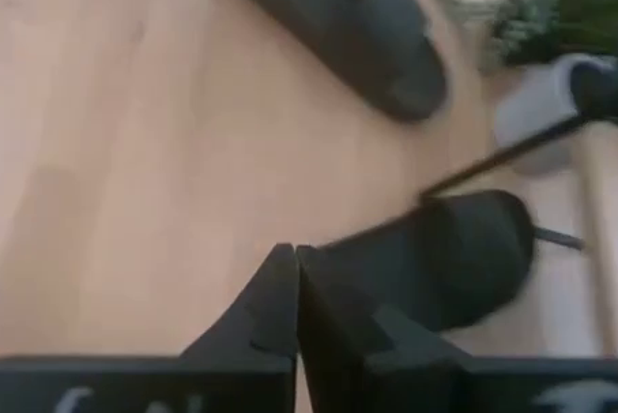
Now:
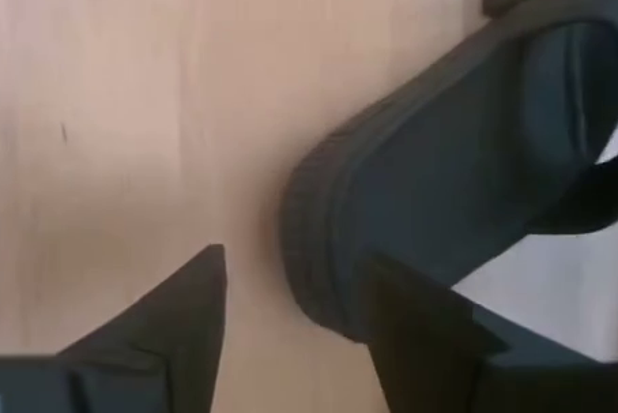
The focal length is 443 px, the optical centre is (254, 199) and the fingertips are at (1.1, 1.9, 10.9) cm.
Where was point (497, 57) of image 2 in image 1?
[414, 218]
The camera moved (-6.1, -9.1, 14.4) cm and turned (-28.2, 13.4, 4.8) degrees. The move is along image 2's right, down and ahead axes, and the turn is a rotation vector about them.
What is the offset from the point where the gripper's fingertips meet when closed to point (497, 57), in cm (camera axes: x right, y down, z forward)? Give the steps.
In image 1: (414, 218)
Lens distortion: small
With the camera's turn undone = (414, 218) rotated by (28.2, -13.4, -4.8) degrees = (305, -20)
Disparity in x = 305 - 497 = -192 px
Pixels from centre = 305 - 254 = 51 px
Depth = (focal length · move right - pixels from centre · move ahead) / disparity = (443 · (-6.1) - 51 · 14.4) / (-192) = (-2702.3 - 734.4) / (-192) = -3436.7 / (-192) = 17.9 cm
Right of the camera = (x - centre x) · depth / focal length = (497 - 254) · 17.9 / 443 = 9.8 cm
Down from the camera = (y - centre y) · depth / focal length = (57 - 199) · 17.9 / 443 = -5.7 cm
Offset = (right, down, depth) - fingertips = (9.8, -5.7, 17.9) - (1.1, 1.9, 10.9) = (8.7, -7.6, 7.0) cm
Would the fingertips close on that exact spot? no
